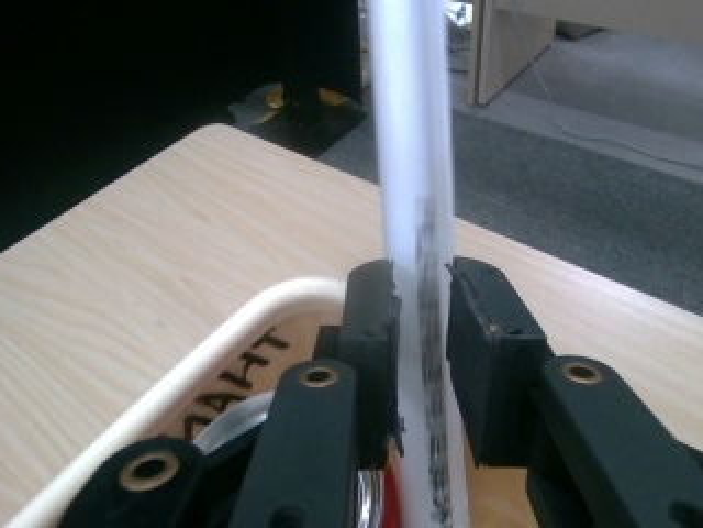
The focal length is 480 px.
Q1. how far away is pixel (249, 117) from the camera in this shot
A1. About 1716 millimeters.

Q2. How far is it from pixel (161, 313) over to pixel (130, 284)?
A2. My estimate is 45 millimeters.

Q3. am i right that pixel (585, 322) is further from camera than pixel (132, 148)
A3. No.

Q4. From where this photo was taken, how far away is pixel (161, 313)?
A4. Roughly 360 millimeters from the viewpoint.

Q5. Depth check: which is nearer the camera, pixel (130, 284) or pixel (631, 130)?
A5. Pixel (130, 284) is the nearer one.

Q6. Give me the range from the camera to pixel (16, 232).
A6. 999 millimeters from the camera.

